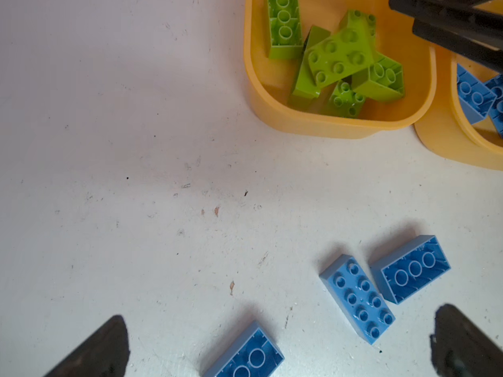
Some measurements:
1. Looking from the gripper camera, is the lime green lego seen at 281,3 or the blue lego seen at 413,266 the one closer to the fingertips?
the blue lego
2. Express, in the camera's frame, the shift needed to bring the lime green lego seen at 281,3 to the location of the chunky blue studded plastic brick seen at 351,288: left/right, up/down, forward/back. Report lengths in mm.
right: 57 mm, down: 253 mm and back: 38 mm
